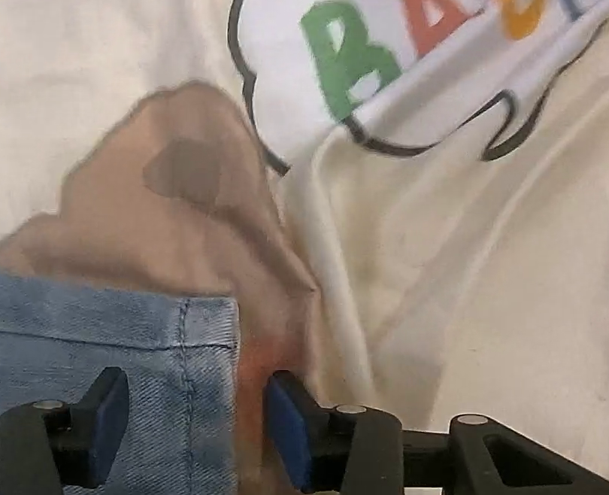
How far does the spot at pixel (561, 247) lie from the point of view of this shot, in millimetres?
156 millimetres
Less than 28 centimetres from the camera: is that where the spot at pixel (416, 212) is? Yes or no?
Yes
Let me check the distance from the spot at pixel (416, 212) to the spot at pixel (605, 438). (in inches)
3.5 inches
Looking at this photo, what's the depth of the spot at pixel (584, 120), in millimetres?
161 millimetres
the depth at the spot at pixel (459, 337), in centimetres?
15.4 centimetres
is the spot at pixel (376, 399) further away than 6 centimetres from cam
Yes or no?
Yes
